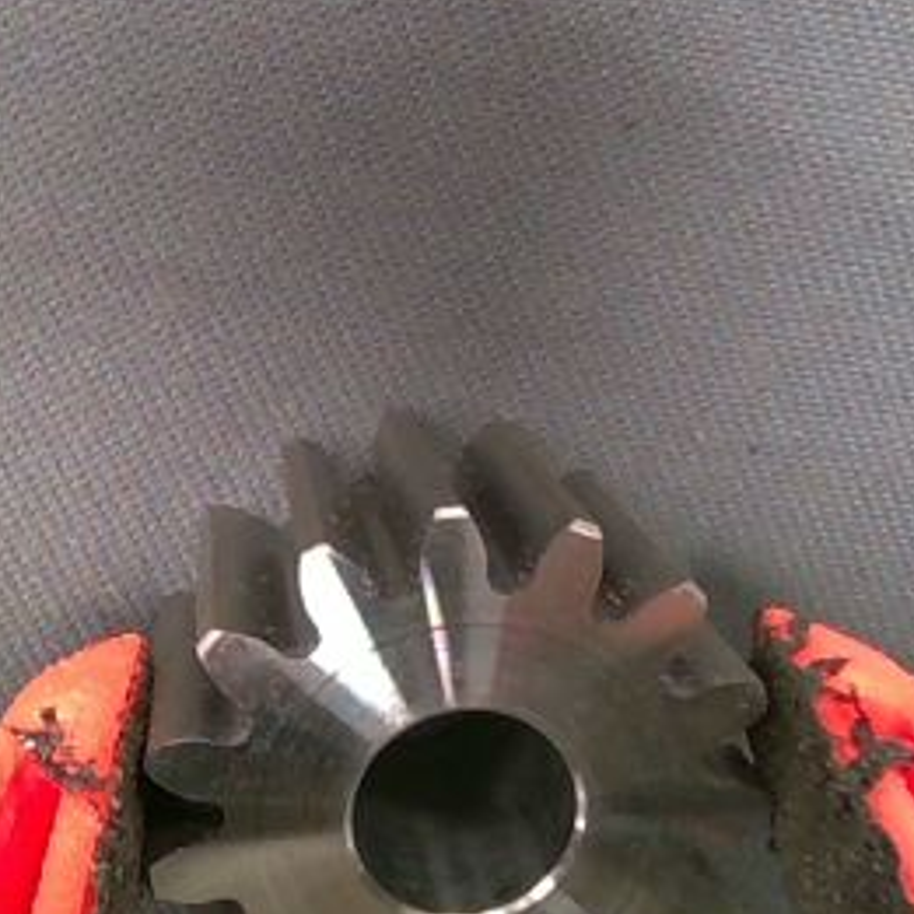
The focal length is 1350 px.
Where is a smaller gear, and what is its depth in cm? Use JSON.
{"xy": [428, 810], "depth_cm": 9.0}
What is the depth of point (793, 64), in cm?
11.1
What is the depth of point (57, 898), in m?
0.07
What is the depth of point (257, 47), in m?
0.10
